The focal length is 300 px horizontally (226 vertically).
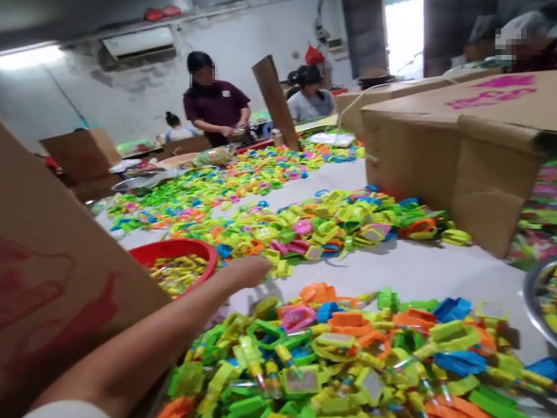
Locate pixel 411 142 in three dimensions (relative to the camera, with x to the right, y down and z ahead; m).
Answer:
(0.297, -0.195, 0.674)

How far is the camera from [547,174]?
612 mm

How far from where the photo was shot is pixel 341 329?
1.240ft

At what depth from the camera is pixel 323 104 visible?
2466 millimetres

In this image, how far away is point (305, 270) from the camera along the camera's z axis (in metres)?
0.686

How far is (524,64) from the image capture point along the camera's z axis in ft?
5.763

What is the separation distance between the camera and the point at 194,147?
3.814 meters

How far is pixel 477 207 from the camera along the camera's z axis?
1.939ft

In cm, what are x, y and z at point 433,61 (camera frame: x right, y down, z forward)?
(259.5, -324.2, 519.6)

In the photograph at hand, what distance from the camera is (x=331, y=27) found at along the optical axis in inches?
170.83

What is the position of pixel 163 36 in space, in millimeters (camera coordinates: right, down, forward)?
(-1471, -2897, 4034)

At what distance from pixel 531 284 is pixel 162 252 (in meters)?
0.761

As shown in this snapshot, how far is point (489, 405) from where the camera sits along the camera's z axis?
11.98 inches

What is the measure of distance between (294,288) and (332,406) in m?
0.326
